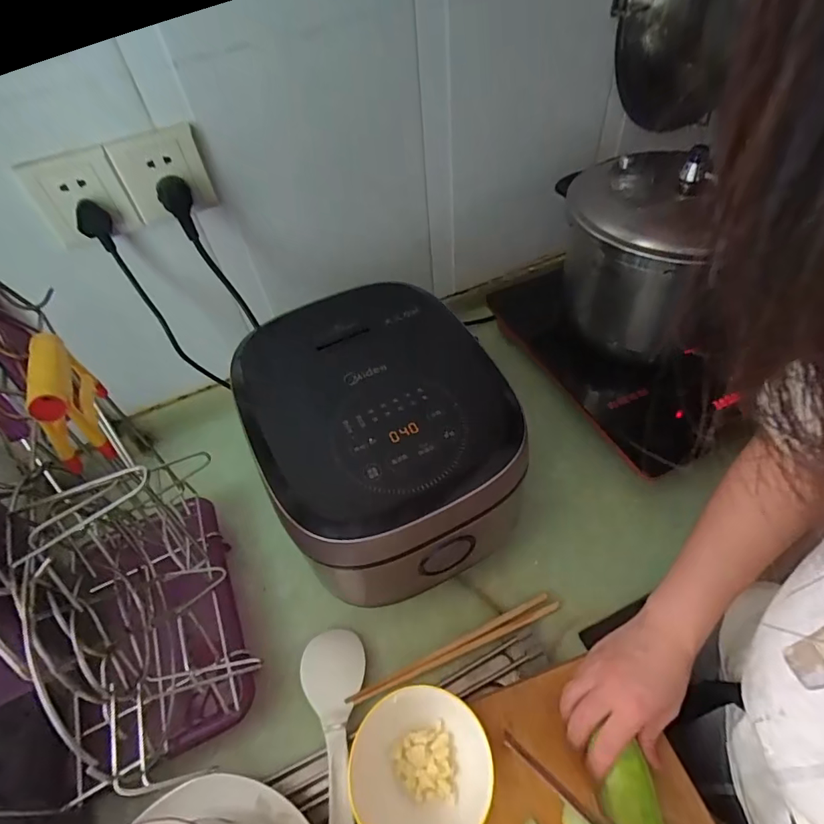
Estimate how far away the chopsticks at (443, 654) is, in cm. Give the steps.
Opposite edges: (347, 703), (556, 599)
True size: about 24.6 cm
Apparent size = sqrt((556 - 347)^2 + (703 - 599)^2) = 233 px
Focal length: about 470 px
Distance from the camera = focal length * true size / apparent size = 470 * 24.6 / 233 = 49.6 cm
